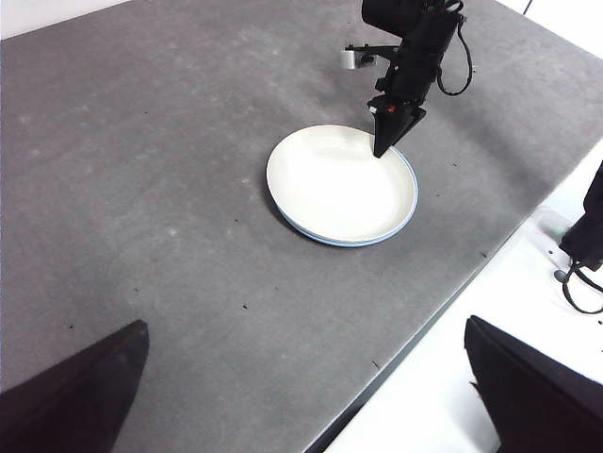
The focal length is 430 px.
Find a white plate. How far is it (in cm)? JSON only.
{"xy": [346, 197], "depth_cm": 58.9}
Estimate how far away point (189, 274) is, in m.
0.505
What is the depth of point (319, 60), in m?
0.777
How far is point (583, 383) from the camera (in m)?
0.084
